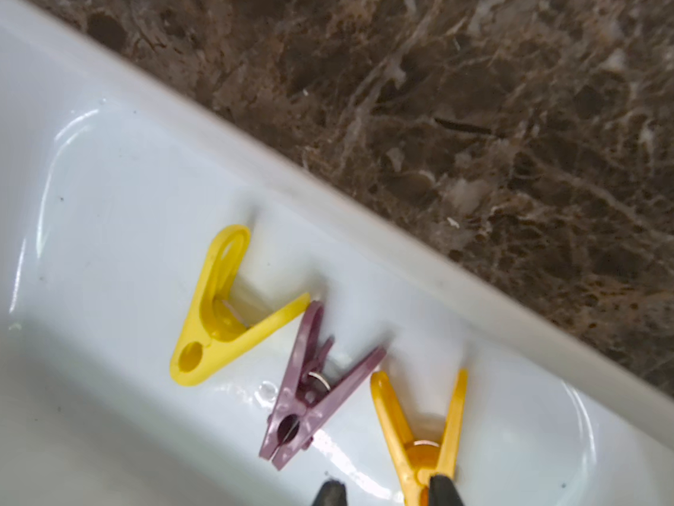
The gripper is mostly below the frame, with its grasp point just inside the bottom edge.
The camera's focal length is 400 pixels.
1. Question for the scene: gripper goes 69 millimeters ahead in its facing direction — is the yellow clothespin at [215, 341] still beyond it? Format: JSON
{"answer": false}
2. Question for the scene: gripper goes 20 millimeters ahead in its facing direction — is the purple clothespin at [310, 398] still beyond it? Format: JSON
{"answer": true}
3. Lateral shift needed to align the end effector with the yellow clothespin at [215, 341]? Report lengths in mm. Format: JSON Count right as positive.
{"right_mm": -56}
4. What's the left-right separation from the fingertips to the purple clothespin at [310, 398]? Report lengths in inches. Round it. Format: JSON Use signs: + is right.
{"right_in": -1}
